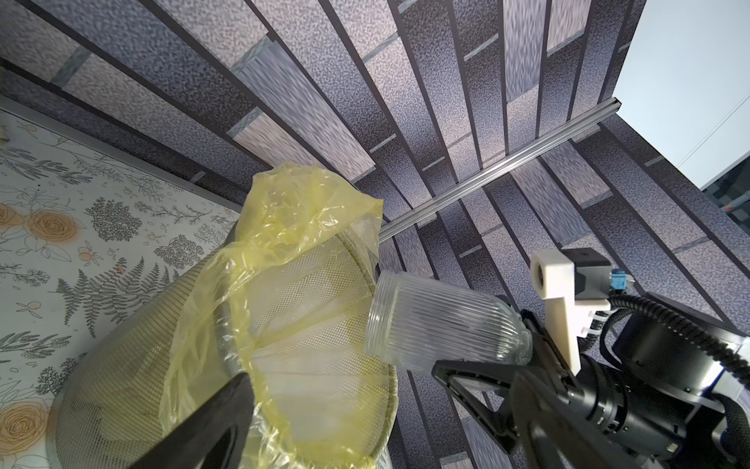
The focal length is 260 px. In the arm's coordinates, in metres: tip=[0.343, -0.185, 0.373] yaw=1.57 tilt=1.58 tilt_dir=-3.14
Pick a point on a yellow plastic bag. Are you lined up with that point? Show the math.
Yellow plastic bag: at (308, 212)
Where the gripper would land, going straight down: below the image
Error right in the image ≈ -0.042 m
Error up in the image ≈ 0.108 m
Image right, in the arm's axes = (cos(yaw), sin(yaw)) = (cos(1.57), sin(1.57)) = (0.001, 1.000)
Image up, in the arm's axes = (-sin(yaw), cos(yaw)) = (-1.000, 0.001)
Move = error right × image right + error up × image up = -0.042 × (0.001, 1.000) + 0.108 × (-1.000, 0.001) = (-0.108, -0.042) m
New position = tip + move = (0.343, -0.185) + (-0.108, -0.042) = (0.235, -0.227) m
Distance to move = √((-0.108)² + (-0.042)²) = 0.116 m
Lined up (within 0.02 m)? 0.116 ≥ 0.02, so no
